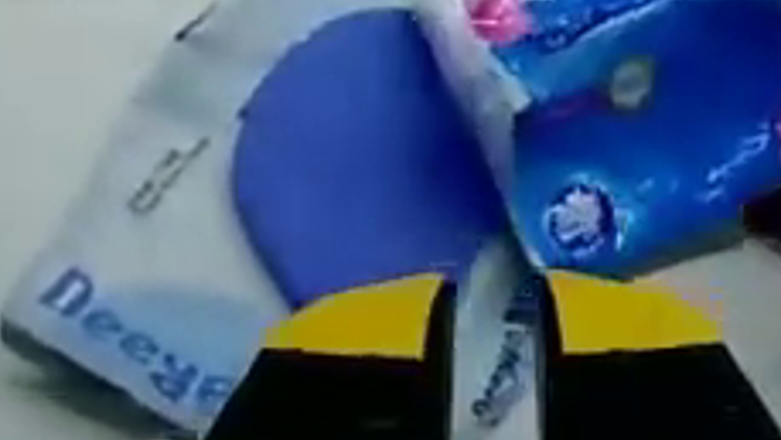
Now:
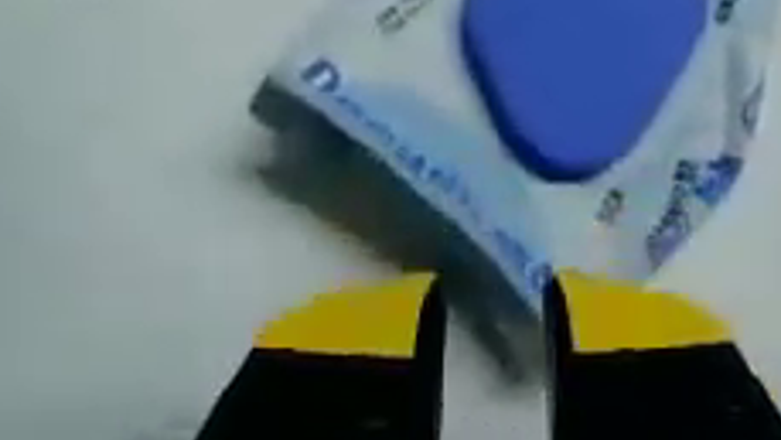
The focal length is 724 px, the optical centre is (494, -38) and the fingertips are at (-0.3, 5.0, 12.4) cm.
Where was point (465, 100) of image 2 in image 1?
[246, 280]
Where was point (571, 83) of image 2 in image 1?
[362, 238]
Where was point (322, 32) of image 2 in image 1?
[67, 232]
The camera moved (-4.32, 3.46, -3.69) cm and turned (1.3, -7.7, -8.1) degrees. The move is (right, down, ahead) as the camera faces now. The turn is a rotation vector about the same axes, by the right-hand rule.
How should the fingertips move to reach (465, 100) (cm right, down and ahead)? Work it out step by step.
Match in image 1: (246, 280)
Lens distortion: too large to triangulate
Depth by eye ≈ 20.3 cm
Right of the camera = (x − centre x) × depth / focal length = (465 − 494) × 20.3 / 724 = -0.8 cm
Down from the camera = (y − centre y) × depth / focal length = (100 − (-38)) × 20.3 / 724 = 3.9 cm
Offset = (right, down, depth) − fingertips = (-0.8, 3.9, 20.3) − (-0.3, 5.0, 12.4) = (-0.5, -1.1, 7.9) cm
Would the fingertips close on that exact spot? no
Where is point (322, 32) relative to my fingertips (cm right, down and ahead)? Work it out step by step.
Match in image 1: (67, 232)
Lens distortion: too large to triangulate
Depth by eye ≈ 18.9 cm
Right of the camera = (x − centre x) × depth / focal length = (322 − 494) × 18.9 / 724 = -4.5 cm
Down from the camera = (y − centre y) × depth / focal length = (32 − (-38)) × 18.9 / 724 = 1.8 cm
Offset = (right, down, depth) − fingertips = (-4.5, 1.8, 18.9) − (-0.3, 5.0, 12.4) = (-4.2, -3.2, 6.5) cm
Would the fingertips close on that exact spot? no
